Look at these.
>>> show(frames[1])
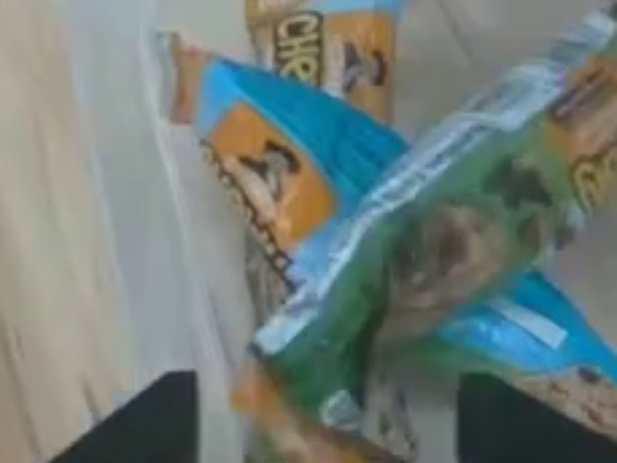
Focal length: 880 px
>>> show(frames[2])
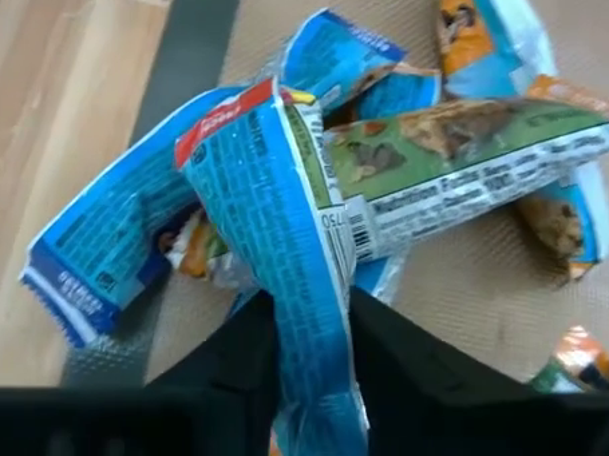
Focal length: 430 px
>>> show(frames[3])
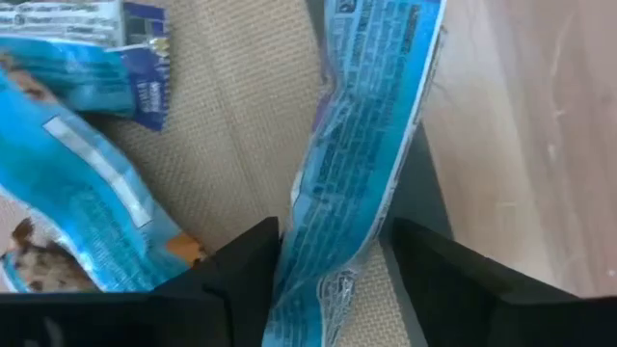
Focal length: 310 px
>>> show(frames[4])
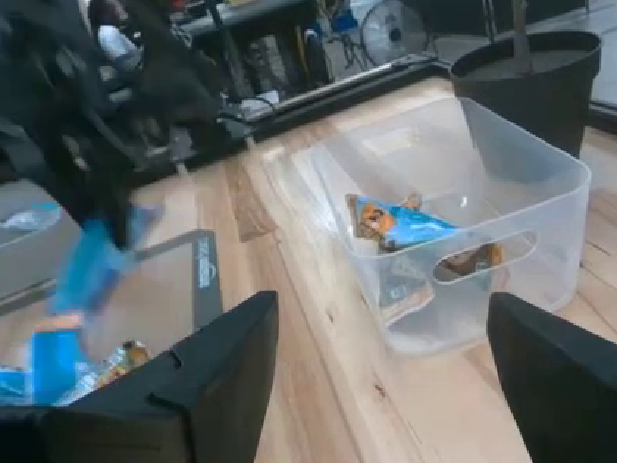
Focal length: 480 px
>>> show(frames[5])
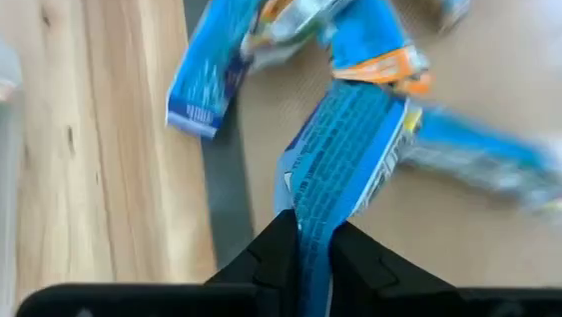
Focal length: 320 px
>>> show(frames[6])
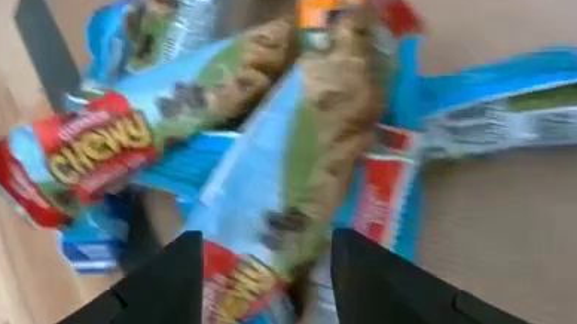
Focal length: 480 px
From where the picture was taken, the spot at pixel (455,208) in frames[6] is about 6.8 inches away.
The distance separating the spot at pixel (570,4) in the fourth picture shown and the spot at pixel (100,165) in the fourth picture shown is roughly 201.4 inches.
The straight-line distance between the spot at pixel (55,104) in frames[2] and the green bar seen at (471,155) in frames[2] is 5.3 inches.
